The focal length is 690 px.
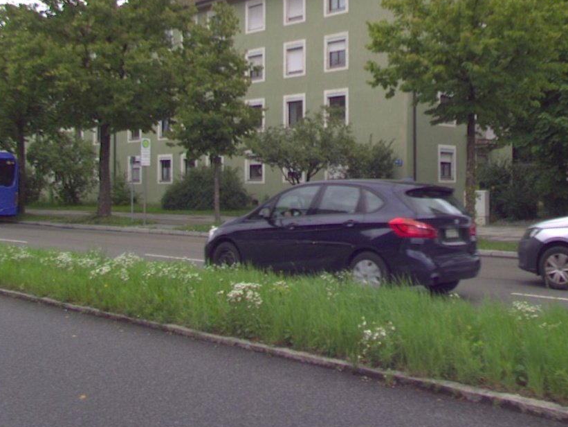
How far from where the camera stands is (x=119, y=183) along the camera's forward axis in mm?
46807

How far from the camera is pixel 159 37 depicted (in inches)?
1123

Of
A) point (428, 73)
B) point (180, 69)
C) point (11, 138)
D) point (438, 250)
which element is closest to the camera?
point (438, 250)

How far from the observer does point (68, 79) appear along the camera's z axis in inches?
1029

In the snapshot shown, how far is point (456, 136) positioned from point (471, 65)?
71.6 feet

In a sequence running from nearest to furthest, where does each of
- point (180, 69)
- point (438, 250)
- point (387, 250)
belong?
point (438, 250) → point (387, 250) → point (180, 69)

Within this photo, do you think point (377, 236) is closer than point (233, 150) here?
Yes

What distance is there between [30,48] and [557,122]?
1930cm

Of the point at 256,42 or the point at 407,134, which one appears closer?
the point at 407,134

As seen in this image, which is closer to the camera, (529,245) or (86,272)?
(529,245)

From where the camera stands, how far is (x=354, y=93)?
116 ft

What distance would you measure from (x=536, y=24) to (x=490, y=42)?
1.08 metres

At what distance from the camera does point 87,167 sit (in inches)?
1884

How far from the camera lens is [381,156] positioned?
32.3 m

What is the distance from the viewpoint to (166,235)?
25827 mm

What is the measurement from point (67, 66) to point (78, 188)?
74.9 ft

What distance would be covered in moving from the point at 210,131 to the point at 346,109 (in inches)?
509

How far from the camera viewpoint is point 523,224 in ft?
25.3

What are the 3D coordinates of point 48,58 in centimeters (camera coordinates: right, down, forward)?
(-880, -568, 2653)

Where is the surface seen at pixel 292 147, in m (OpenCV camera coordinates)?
(0.43, -2.86, 30.83)

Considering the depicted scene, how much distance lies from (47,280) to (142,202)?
129ft

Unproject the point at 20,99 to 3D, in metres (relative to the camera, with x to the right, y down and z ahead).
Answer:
(-11.87, -5.03, 32.07)

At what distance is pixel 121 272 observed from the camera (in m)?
8.29
